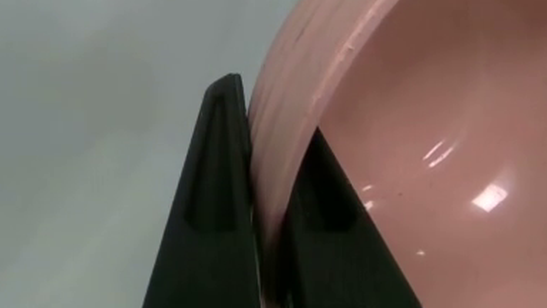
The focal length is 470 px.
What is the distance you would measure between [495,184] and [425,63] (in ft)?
0.183

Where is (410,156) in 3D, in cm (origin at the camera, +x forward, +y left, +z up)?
(16.9, -4.7, -0.1)

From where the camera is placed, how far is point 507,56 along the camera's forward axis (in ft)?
0.521

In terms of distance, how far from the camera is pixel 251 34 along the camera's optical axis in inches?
10.19

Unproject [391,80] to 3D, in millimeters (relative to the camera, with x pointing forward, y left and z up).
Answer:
(152, -37, 23)

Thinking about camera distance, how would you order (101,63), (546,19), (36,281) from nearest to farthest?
1. (546,19)
2. (101,63)
3. (36,281)

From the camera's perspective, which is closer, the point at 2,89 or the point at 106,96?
the point at 2,89

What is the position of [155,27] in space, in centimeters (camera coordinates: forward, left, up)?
(20.1, 5.2, 5.6)

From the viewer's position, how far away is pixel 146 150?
0.821 feet

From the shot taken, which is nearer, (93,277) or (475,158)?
(475,158)

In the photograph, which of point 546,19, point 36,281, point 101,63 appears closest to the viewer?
point 546,19

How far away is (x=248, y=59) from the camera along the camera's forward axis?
27.2 centimetres

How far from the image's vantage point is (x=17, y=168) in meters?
0.190

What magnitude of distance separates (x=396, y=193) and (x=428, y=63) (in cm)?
4.6

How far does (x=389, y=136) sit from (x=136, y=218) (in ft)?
0.591

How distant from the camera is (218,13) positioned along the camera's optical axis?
8.93 inches

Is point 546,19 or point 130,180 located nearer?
point 546,19

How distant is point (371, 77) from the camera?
0.147m

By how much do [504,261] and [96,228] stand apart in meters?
0.199

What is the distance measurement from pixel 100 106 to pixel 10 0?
0.068m

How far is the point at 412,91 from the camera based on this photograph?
158 mm

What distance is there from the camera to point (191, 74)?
0.241 meters
